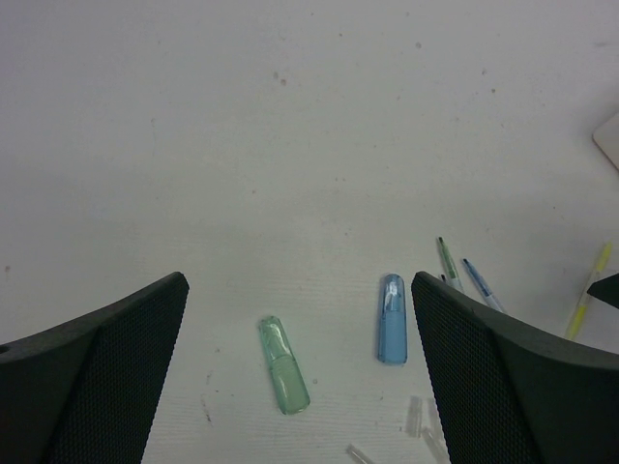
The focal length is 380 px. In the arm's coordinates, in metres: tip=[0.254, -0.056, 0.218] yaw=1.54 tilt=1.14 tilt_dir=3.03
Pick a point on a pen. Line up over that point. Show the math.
Pen: at (485, 289)
Spot straight below the gripper: (266, 325)
Error right in the picture ~ 0.225 m
Error up in the picture ~ 0.038 m
Picture right, in the arm's axes = (cos(yaw), sin(yaw)) = (cos(1.54), sin(1.54)) = (0.031, 1.000)
Picture up, in the arm's axes = (-sin(yaw), cos(yaw)) = (-1.000, 0.031)
Move = error right * picture right + error up * picture up = 0.225 * (0.031, 1.000) + 0.038 * (-1.000, 0.031) = (-0.031, 0.226) m
Goal = tip + move = (0.254, -0.056) + (-0.031, 0.226) = (0.223, 0.170) m
Distance to move = sqrt((-0.031)**2 + 0.226**2) = 0.228 m
Lined up already (within 0.02 m)? 0.228 >= 0.02, so no
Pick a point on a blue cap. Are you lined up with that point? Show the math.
Blue cap: at (392, 329)
Spot straight below the gripper: (266, 325)
Error right in the picture ~ 0.117 m
Error up in the picture ~ -0.002 m
Picture right, in the arm's axes = (cos(yaw), sin(yaw)) = (cos(1.54), sin(1.54)) = (0.031, 1.000)
Picture up, in the arm's axes = (-sin(yaw), cos(yaw)) = (-1.000, 0.031)
Move = error right * picture right + error up * picture up = 0.117 * (0.031, 1.000) + (-0.002) * (-1.000, 0.031) = (0.006, 0.117) m
Goal = tip + move = (0.254, -0.056) + (0.006, 0.117) = (0.260, 0.061) m
Distance to move = sqrt(0.006**2 + 0.117**2) = 0.117 m
Lined up (within 0.02 m)? 0.117 >= 0.02, so no
